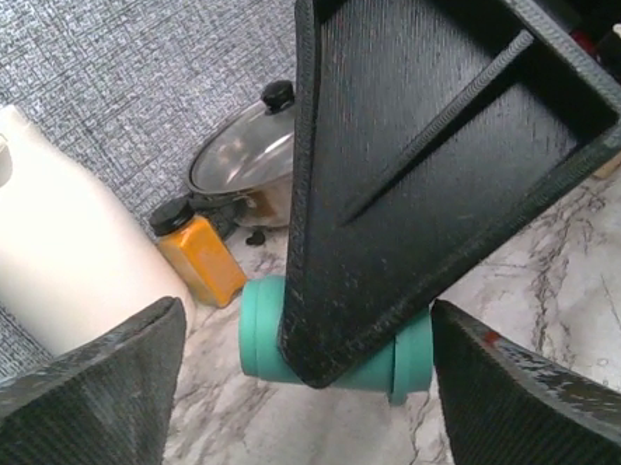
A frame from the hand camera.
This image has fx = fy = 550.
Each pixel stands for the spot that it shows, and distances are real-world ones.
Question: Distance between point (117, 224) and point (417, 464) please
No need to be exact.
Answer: 31 cm

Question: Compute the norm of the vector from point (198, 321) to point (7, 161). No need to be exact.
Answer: 22 cm

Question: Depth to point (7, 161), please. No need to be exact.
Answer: 40 cm

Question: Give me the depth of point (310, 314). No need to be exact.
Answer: 11 cm

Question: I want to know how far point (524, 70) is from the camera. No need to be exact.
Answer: 10 cm

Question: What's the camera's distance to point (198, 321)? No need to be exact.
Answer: 53 cm

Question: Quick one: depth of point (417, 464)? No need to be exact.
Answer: 31 cm

